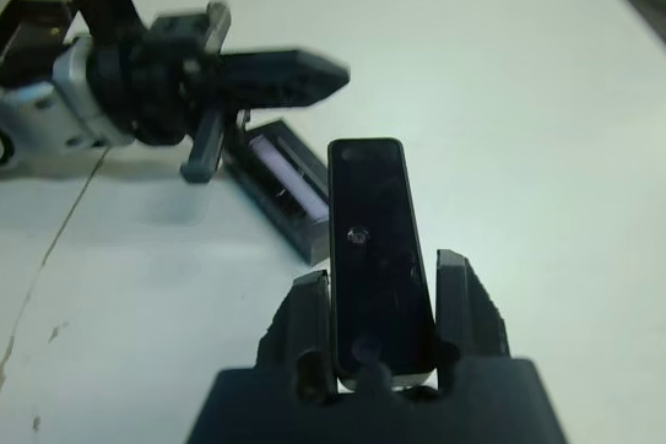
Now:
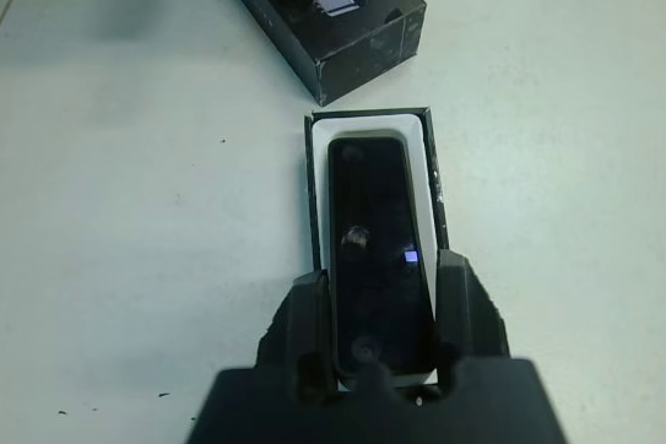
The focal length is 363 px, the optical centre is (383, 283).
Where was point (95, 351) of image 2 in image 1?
out of view
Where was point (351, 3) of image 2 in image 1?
[329, 214]
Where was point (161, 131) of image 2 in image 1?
[200, 287]
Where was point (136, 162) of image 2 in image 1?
[182, 308]
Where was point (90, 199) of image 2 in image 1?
[146, 335]
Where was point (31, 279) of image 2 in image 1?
[96, 395]
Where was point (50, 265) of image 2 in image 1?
[112, 384]
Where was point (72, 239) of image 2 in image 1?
[131, 364]
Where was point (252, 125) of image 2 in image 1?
[263, 282]
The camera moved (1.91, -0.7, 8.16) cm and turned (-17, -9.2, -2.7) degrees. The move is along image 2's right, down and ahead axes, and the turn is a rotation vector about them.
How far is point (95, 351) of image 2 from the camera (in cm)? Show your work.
Match in image 1: out of view, so can't triangulate
Depth ≈ 13.9 cm
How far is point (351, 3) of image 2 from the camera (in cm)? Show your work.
Match in image 1: (329, 214)
Lens distortion: small
With the camera's turn undone = (329, 214) rotated by (17, 9.2, 2.7) degrees = (392, 92)
Parallax in y = 92 − 3 = 89 px
Pixels from centre = 92 − 283 = -191 px
Depth = (focal length × move down − pixels from centre × move ahead) / parallax = (363 × (-0.7) − (-191) × 8.16) / 89 = (-254.1 − (-1558.56)) / 89 = 1304.46 / 89 = 14.7 cm
